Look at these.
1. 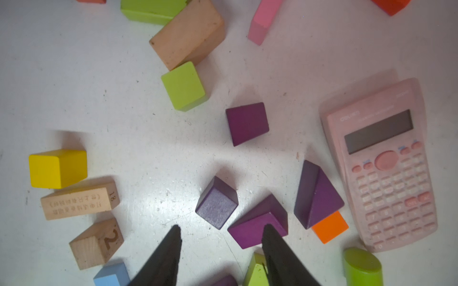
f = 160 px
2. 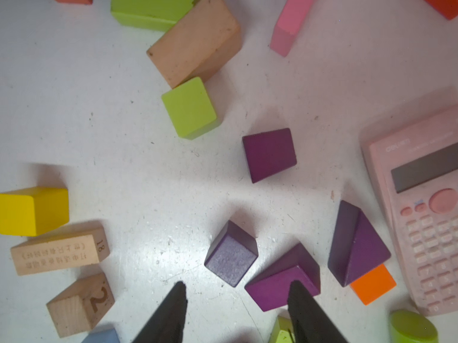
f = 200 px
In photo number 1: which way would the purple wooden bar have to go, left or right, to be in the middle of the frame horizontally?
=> Left.
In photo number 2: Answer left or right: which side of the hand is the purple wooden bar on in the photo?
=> Right.
